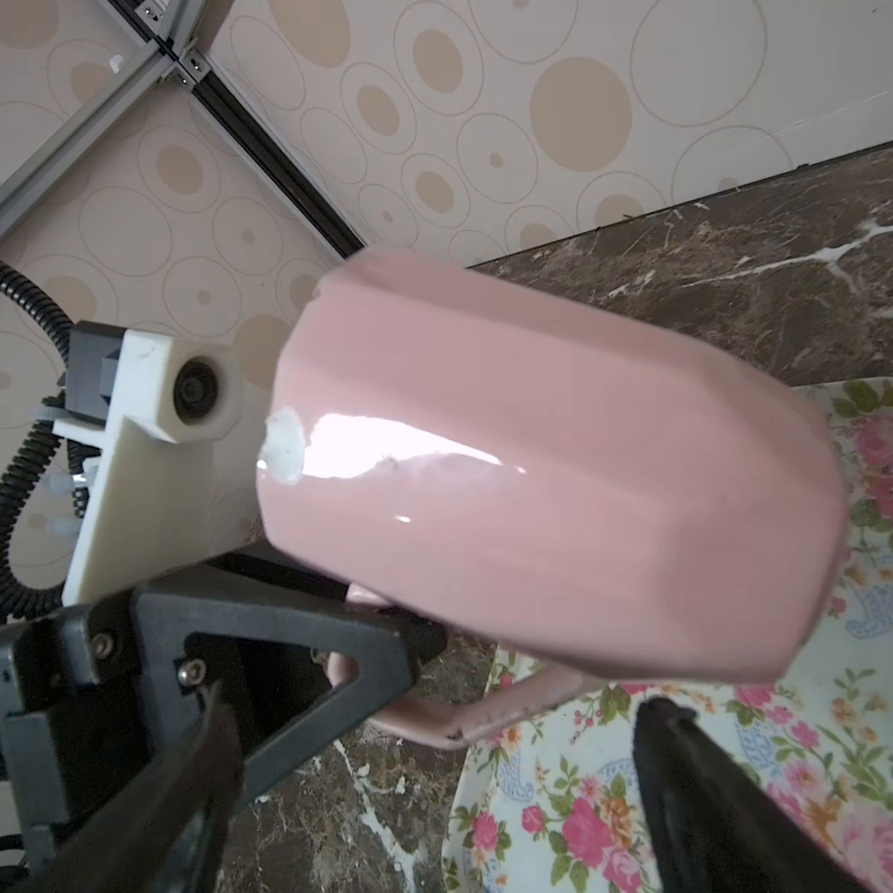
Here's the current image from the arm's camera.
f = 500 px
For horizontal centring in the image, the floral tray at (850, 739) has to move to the left.
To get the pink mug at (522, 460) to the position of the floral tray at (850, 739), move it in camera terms 0.157 m to the right, 0.112 m down and 0.122 m forward.
